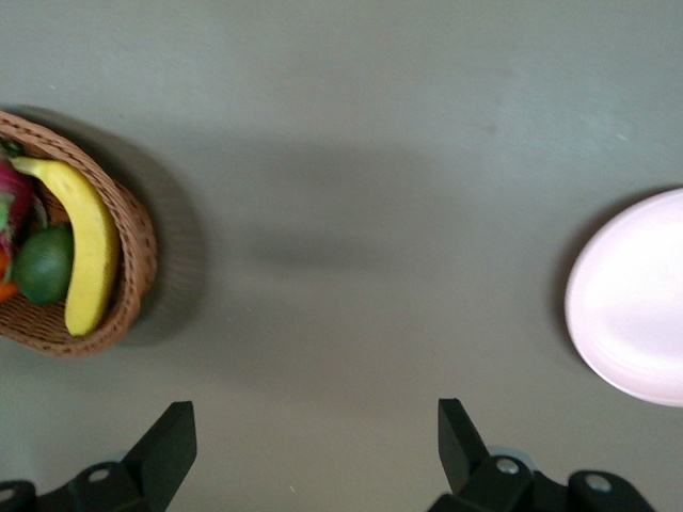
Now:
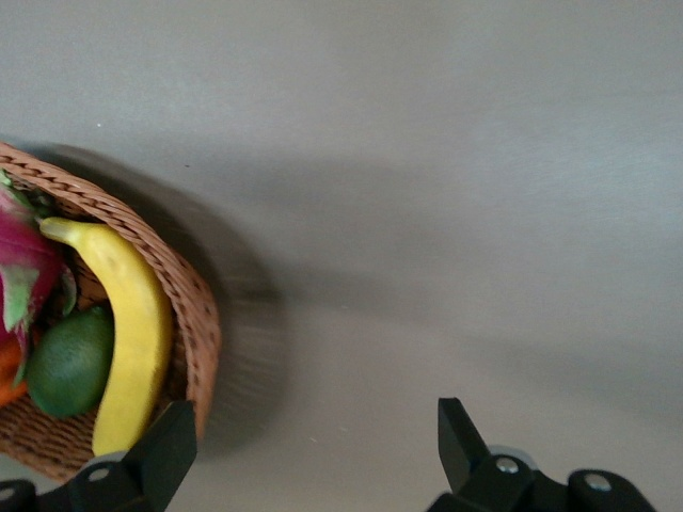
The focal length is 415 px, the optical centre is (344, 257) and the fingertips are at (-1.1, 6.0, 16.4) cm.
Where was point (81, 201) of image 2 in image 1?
[39, 141]
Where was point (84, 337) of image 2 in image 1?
[53, 242]
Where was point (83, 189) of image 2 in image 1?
[40, 132]
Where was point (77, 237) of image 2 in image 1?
[40, 170]
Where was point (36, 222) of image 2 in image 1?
[9, 160]
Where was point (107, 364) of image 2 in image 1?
[70, 263]
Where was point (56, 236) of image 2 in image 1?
[24, 170]
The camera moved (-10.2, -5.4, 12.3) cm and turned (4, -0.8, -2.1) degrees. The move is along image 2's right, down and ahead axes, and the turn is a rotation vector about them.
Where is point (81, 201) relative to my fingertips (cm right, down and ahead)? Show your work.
Same point in image 1: (39, 141)
Lens distortion: small
With the camera's turn undone = (39, 141) rotated by (-4, 0.8, 2.1) degrees = (57, 162)
Shift in y = 162 − 201 = -39 px
Pixels from centre = 162 − 257 = -95 px
Depth = (focal length × move down − pixels from centre × move ahead) / shift = (415 × (-5.4) − (-95) × 12.3) / (-39) = (-2241 − (-1168.5)) / (-39) = -1072.5 / (-39) = 27.5 cm
Right of the camera ≈ -17.7 cm
Down from the camera ≈ -3.8 cm
Offset = (right, down, depth) − fingertips = (-17.7, -3.8, 27.5) − (-1.1, 6.0, 16.4) = (-16.6, -9.8, 11.1) cm
If I closed now, would that point be between the fingertips? no
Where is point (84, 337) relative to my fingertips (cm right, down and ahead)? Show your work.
Same point in image 1: (53, 242)
Lens distortion: small
With the camera's turn undone = (53, 242) rotated by (-4, 0.8, 2.1) degrees = (62, 261)
Shift in y = 261 − 337 = -76 px
Pixels from centre = 261 − 257 = 4 px
Depth = (focal length × move down − pixels from centre × move ahead) / shift = (415 × (-5.4) − 4 × 12.3) / (-76) = (-2241 − 49.2) / (-76) = -2290.2 / (-76) = 30.1 cm
Right of the camera ≈ -19.1 cm
Down from the camera ≈ 5.9 cm
Offset = (right, down, depth) − fingertips = (-19.1, 5.9, 30.1) − (-1.1, 6.0, 16.4) = (-18.0, -0.1, 13.7) cm
If I closed now, would that point be between the fingertips? no
